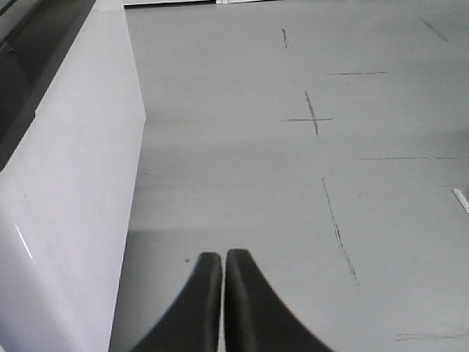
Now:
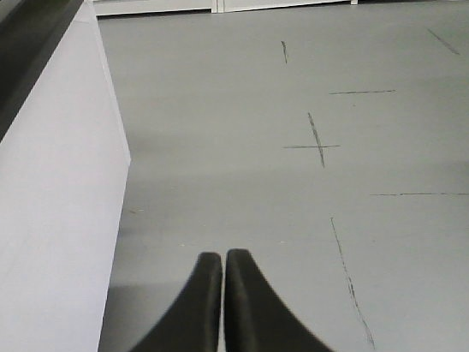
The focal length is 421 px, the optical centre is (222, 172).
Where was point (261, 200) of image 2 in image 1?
[260, 164]
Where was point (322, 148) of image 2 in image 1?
[316, 121]
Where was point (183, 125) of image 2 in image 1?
[190, 102]
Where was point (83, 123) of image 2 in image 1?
[112, 72]
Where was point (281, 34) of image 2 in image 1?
[282, 23]
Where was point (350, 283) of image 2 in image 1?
[337, 229]
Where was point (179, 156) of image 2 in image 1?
[186, 127]
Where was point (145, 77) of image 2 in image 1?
[155, 61]
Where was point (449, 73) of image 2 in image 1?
[437, 57]
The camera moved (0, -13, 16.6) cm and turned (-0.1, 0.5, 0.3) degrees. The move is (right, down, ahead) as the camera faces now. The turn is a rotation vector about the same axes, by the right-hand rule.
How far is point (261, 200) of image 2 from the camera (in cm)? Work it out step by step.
In image 1: (260, 164)
Lens distortion: small
Corrected for the turn = (260, 164) rotated by (0.1, -0.5, -0.3) degrees = (256, 163)
Shift in y = 163 - 200 = -37 px
Pixels from centre = 163 - 172 = -9 px
Depth = (focal length × move down - pixels from centre × move ahead) / shift = (421 × (-13) - (-9) × 16.6) / (-37) = (-5473 - (-149.4)) / (-37) = -5323.6 / (-37) = 143.9 cm
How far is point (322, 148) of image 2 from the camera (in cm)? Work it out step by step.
In image 1: (316, 121)
Lens distortion: small
Corrected for the turn = (316, 121) rotated by (0.1, -0.5, -0.3) degrees = (312, 120)
Shift in y = 120 - 148 = -28 px
Pixels from centre = 120 - 172 = -52 px
Depth = (focal length × move down - pixels from centre × move ahead) / shift = (421 × (-13) - (-52) × 16.6) / (-28) = (-5473 - (-863.2)) / (-28) = -4609.8 / (-28) = 164.6 cm
